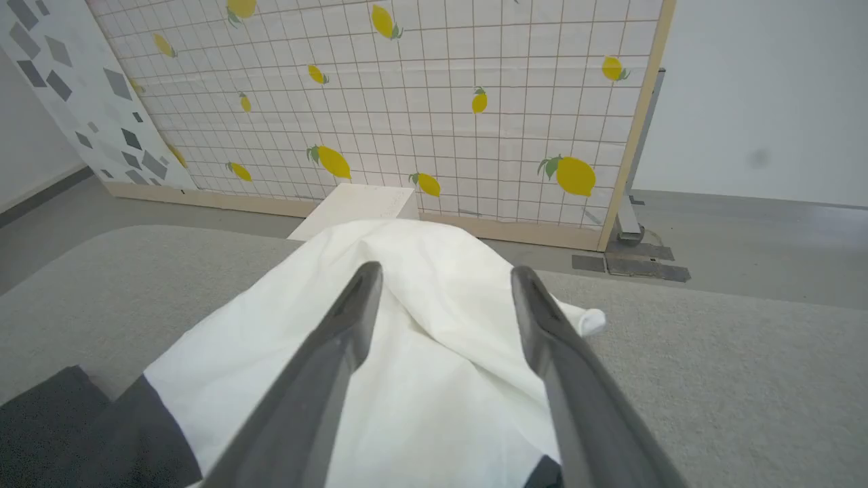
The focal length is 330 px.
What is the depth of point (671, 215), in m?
0.84
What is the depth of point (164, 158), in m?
1.05
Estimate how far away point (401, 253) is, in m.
0.24
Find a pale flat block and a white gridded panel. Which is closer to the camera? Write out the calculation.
Pale flat block: at (360, 207), depth ≈ 81.2 cm
White gridded panel: at (406, 102), depth ≈ 70.6 cm
Depths: 70.6 < 81.2
Closer to the camera: white gridded panel
